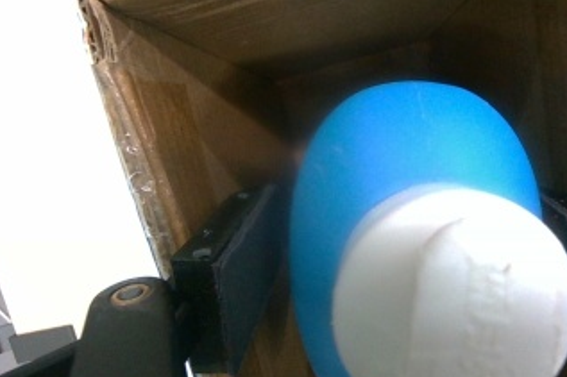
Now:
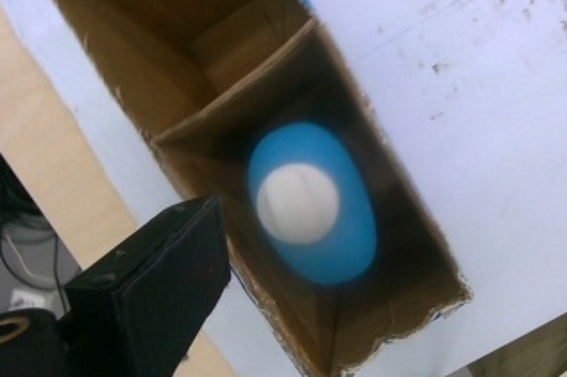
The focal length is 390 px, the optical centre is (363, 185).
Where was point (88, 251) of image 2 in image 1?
out of view
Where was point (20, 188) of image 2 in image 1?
out of view
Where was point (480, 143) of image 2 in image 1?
out of view
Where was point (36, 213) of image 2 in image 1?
out of view
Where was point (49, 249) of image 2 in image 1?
out of view
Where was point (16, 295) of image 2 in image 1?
out of view
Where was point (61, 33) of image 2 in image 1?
out of view
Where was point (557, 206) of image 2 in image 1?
out of view
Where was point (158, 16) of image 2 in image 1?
out of view
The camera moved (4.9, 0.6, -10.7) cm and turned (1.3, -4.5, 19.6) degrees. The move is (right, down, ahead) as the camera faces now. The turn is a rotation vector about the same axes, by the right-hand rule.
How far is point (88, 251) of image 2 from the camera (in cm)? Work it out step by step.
Match in image 1: out of view, so can't triangulate
Depth by eye ~ 37.8 cm
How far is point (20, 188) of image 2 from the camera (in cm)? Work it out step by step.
Match in image 1: out of view, so can't triangulate
Depth by eye ~ 102.3 cm
